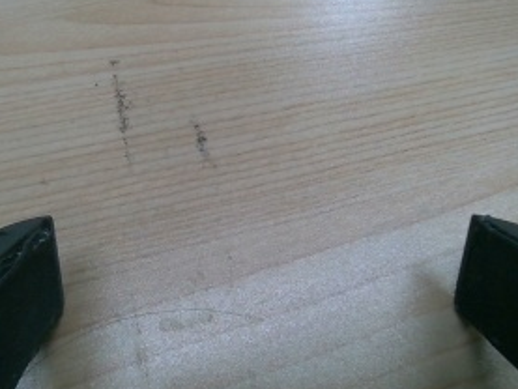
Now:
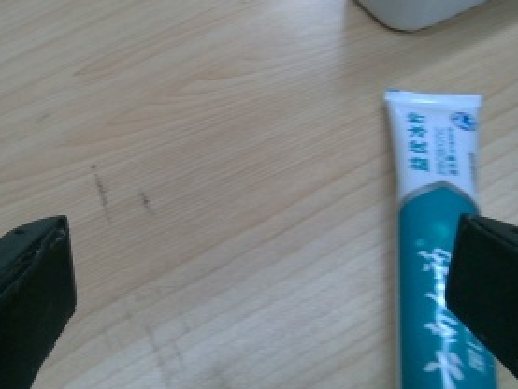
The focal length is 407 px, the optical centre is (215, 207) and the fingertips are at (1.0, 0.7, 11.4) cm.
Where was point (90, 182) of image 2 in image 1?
[104, 86]
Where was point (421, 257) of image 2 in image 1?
out of view
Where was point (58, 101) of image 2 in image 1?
out of view
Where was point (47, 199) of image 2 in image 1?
[21, 99]
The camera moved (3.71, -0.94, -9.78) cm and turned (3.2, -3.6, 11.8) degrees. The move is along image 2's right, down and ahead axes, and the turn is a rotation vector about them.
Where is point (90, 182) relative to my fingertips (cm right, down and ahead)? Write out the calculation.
Match in image 1: (104, 86)
Lens distortion: small
With the camera's turn undone = (104, 86) rotated by (-3.2, 3.6, -11.8) degrees = (113, 134)
Disparity in y = 134 − 182 = -48 px
Pixels from centre = 134 − 207 = -73 px
Depth = (focal length × move down − pixels from centre × move ahead) ÷ disparity = (407 × (-0.94) − (-73) × (-9.78)) ÷ (-48) = (-382.58 − 713.94) ÷ (-48) = -1096.52 ÷ (-48) = 22.8 cm
Right of the camera = (x − centre x) × depth ÷ focal length = (90 − 215) × 22.8 ÷ 407 = -7.0 cm
Down from the camera = (y − centre y) × depth ÷ focal length = (182 − 207) × 22.8 ÷ 407 = -1.4 cm
Offset = (right, down, depth) − fingertips = (-7.0, -1.4, 22.8) − (1.0, 0.7, 11.4) = (-8.0, -2.1, 11.4) cm
If I closed now, would that point be between the fingertips? no
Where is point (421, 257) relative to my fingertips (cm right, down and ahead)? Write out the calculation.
Match in image 1: out of view, so can't triangulate
Estimated depth ≈ 15.7 cm
Right of the camera = (x − centre x) × depth ÷ focal length = (421 − 215) × 15.7 ÷ 407 = 7.9 cm
Down from the camera = (y − centre y) × depth ÷ focal length = (257 − 207) × 15.7 ÷ 407 = 1.9 cm
Offset = (right, down, depth) − fingertips = (7.9, 1.9, 15.7) − (1.0, 0.7, 11.4) = (6.9, 1.2, 4.3) cm
If I closed now, would that point be between the fingertips? no
